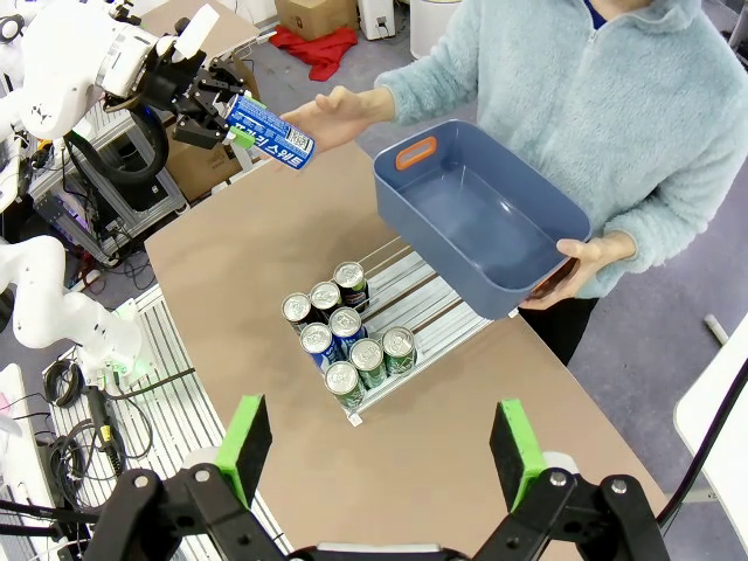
Seen from the camera, which direction should I sweep my arm to get from the blue-and-white can at pixel (278, 139) over to the green can at pixel (399, 341): left or right?
(a) right (b) left
(a)
If a report wrongly lists one of the dark blue rectangular plastic bin at pixel (484, 219) or the blue-and-white can at pixel (278, 139) as the smaller, which one does it list?
(a) the dark blue rectangular plastic bin (b) the blue-and-white can
(a)
From the camera's view, is it untrue that the green can at pixel (399, 341) is not to the left of the blue-and-white can at pixel (278, 139)?
(a) yes (b) no
(b)
If you scatter-plot the objects' pixel coordinates on matplotlib's default y-up axes without inverting them, which of the blue-and-white can at pixel (278, 139) or the green can at pixel (399, 341) is plotted higher?
(a) the green can (b) the blue-and-white can
(a)
If the gripper ignored the item closer to the image's top edge, which of the blue-and-white can at pixel (278, 139) or the green can at pixel (399, 341) would it pick?
(a) the blue-and-white can (b) the green can
(b)
